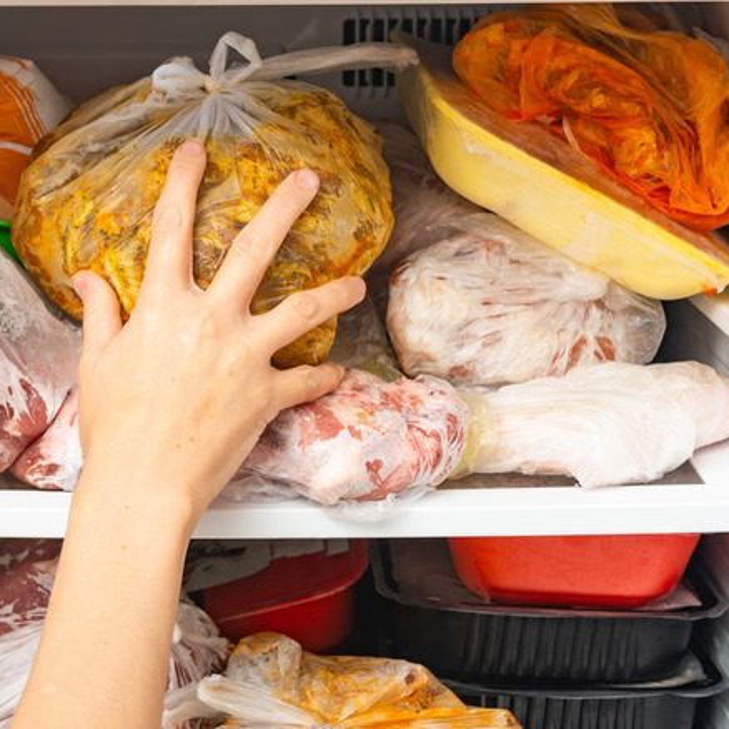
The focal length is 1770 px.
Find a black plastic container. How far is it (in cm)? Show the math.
Location: (520, 629)
Edges: (383, 606), (686, 649)
Size in the image = sqrt((686 - 383)^2 + (649 - 606)^2) = 306 px
Physical size ≈ 16.9 cm
Depth = focal length * physical size / size in the image = 1770 * 16.9 / 306 = 97.8 cm
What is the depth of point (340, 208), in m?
0.884
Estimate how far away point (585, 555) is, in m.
0.949
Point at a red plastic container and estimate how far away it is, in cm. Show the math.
Location: (573, 568)
Edges: (456, 568), (686, 565)
Size in the image = sqrt((686 - 456)^2 + (568 - 565)^2) = 230 px
Physical size ≈ 12.4 cm
Depth = focal length * physical size / size in the image = 1770 * 12.4 / 230 = 95.4 cm
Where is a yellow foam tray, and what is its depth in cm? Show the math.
Location: (555, 188)
Edges: (398, 85), (714, 292)
Size in the image = sqrt((714 - 398)^2 + (292 - 85)^2) = 378 px
Physical size ≈ 19.4 cm
Depth = focal length * physical size / size in the image = 1770 * 19.4 / 378 = 90.8 cm
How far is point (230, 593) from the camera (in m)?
1.036
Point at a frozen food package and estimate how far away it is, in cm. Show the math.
Location: (318, 448)
Edges: (12, 468), (465, 438)
Size in the image = sqrt((465 - 12)^2 + (468 - 438)^2) = 454 px
Physical size ≈ 22.5 cm
Depth = focal length * physical size / size in the image = 1770 * 22.5 / 454 = 87.7 cm
